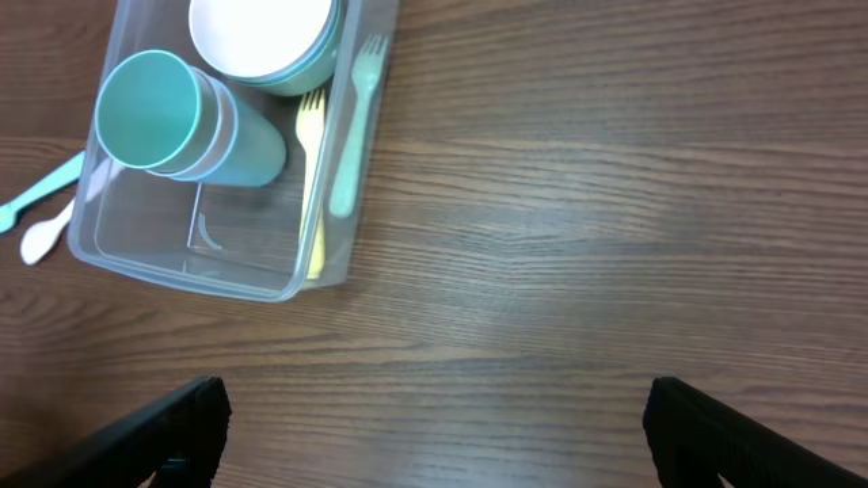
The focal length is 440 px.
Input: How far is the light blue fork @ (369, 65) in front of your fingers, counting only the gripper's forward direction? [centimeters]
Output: 26.9 centimeters
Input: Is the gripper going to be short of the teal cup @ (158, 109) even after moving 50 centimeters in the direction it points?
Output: No
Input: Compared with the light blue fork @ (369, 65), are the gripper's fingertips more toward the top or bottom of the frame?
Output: Bottom
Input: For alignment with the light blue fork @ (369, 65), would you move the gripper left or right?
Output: Left
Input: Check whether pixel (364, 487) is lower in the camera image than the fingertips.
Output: Yes
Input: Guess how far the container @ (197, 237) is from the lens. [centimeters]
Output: 39.7 centimeters
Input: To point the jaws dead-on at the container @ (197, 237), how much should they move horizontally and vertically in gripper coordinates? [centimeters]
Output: Left 21.3 centimeters; down 9.0 centimeters
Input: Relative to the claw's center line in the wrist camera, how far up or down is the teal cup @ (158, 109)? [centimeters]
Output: Up 2.9 centimeters
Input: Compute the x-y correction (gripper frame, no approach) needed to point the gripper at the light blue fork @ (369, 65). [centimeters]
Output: Left 4.5 centimeters; up 5.6 centimeters
